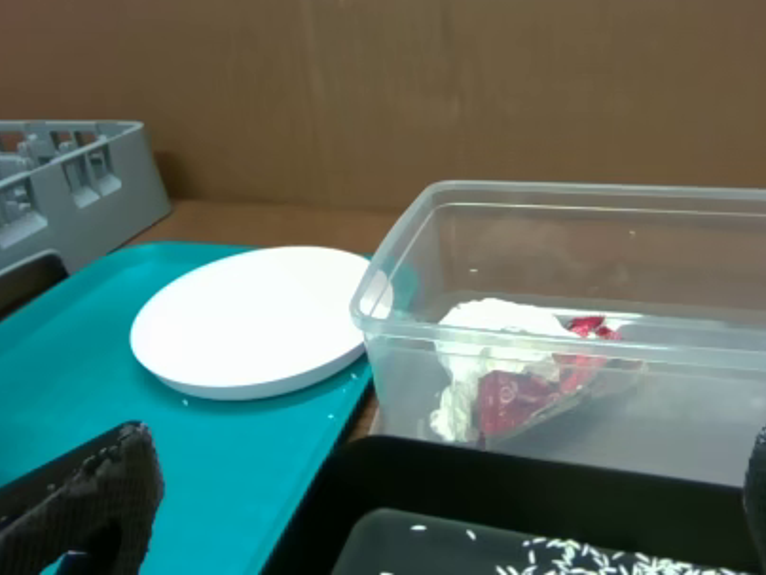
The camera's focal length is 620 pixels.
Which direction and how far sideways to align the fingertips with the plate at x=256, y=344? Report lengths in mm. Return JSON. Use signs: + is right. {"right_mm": -139}
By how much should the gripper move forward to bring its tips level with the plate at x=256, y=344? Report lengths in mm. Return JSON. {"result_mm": 292}
